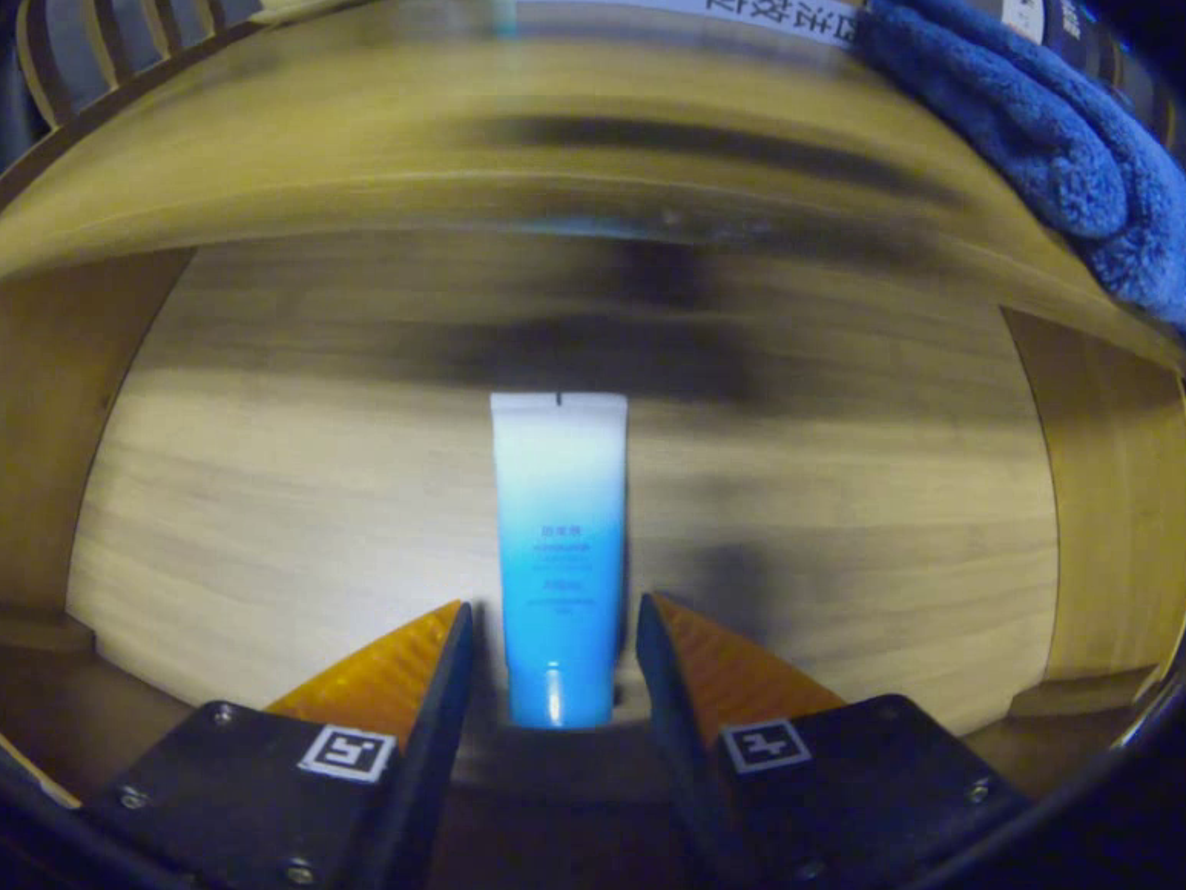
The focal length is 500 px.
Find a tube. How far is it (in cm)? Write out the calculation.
Location: (559, 539)
Edge pixels: (499, 560), (626, 560)
Span in pixels = 626 - 499 = 127 px
True span ~ 3.8 cm
Depth = focal length * true span / span in pixels = 500 * 3.8 / 127 = 15.0 cm
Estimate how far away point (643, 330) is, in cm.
18.5
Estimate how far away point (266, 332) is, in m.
0.189
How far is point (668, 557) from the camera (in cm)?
15.5
